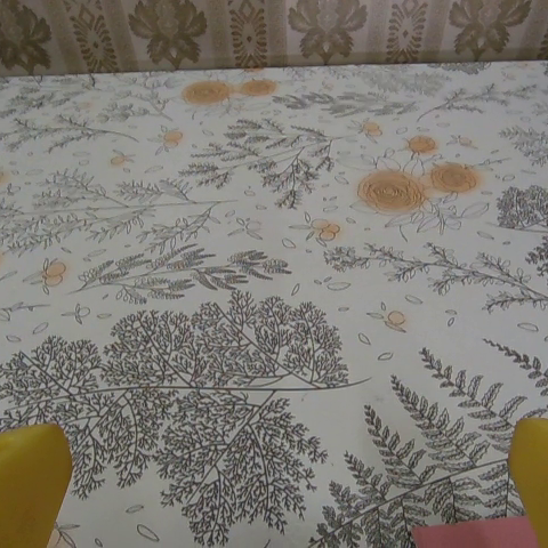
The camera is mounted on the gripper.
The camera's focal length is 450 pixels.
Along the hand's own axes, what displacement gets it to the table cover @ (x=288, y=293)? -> Right: 0.1 cm, down: 2.9 cm, forward: 12.4 cm
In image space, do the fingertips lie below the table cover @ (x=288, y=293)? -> Yes
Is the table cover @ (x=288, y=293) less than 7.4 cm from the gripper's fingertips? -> No
